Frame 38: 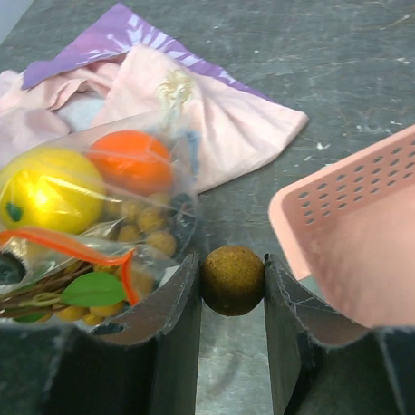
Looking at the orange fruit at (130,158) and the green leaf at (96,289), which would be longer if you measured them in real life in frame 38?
The orange fruit

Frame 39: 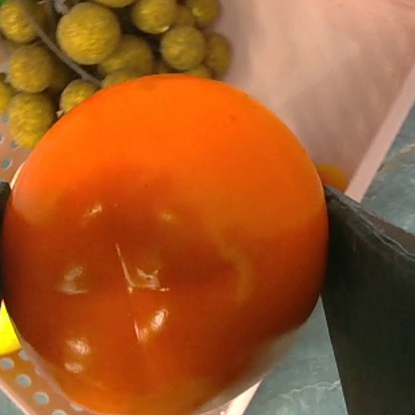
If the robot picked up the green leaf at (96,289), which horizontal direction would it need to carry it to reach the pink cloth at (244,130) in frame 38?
Right

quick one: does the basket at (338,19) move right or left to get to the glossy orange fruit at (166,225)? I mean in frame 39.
Left

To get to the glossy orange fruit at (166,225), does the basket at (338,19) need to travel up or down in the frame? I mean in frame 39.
Down

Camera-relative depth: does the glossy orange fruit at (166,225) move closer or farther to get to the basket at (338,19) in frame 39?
Farther

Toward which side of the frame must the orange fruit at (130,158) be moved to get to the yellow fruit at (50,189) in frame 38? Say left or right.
Left

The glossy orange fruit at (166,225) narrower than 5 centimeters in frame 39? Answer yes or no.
No

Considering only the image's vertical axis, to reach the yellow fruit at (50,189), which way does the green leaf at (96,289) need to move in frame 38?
Up

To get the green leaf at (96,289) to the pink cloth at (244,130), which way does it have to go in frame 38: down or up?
Up

